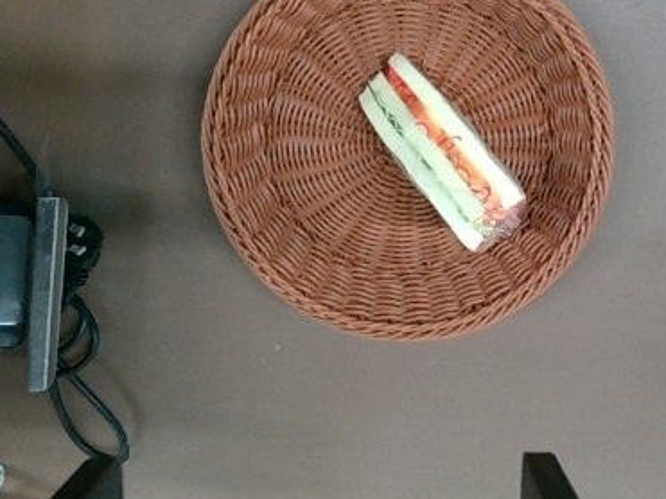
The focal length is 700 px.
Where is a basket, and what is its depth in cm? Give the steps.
Location: (315, 203)
Edges: (201, 140), (613, 140)
Apparent span = 613 - 201 = 412 px
Real span ≈ 29.1 cm
Distance = focal length · real span / apparent span = 700 · 29.1 / 412 = 49.4 cm
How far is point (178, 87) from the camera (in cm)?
53.4
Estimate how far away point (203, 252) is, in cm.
56.9
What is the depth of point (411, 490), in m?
0.635
